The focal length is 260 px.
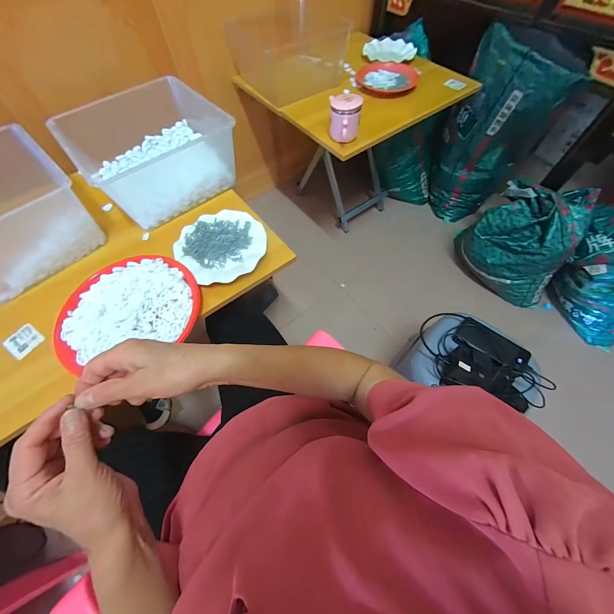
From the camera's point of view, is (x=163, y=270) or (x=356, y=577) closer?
(x=356, y=577)

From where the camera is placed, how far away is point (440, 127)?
3.354 feet

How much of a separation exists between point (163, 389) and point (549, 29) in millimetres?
1236

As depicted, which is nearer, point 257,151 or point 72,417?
point 72,417

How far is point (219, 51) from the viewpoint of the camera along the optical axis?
861 millimetres

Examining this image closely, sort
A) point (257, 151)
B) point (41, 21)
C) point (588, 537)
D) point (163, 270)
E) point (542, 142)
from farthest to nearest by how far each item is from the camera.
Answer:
point (542, 142), point (257, 151), point (41, 21), point (163, 270), point (588, 537)

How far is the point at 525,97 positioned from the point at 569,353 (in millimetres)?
860

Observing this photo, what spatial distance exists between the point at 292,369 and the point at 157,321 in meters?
0.292

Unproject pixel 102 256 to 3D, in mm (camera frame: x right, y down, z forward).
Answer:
(-429, -107, 554)

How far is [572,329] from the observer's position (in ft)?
2.905

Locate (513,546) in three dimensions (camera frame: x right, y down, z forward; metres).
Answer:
(0.103, 0.119, 0.131)

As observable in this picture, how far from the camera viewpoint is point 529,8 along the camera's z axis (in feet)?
2.347

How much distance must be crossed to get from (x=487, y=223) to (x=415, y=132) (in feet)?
1.565

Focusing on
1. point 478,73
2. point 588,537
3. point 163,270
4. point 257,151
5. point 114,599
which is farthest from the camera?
point 257,151

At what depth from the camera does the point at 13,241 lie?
0.488 metres

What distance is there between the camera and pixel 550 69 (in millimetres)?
730

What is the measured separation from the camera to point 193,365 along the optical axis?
0.816ft

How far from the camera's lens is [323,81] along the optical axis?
2.984 feet

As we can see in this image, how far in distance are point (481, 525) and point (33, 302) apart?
2.404 feet

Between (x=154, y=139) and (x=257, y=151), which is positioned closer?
(x=154, y=139)

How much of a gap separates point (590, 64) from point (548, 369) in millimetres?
967

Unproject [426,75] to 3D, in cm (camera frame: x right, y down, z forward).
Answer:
(39.0, -75.5, 85.9)

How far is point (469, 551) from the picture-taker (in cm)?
14.6
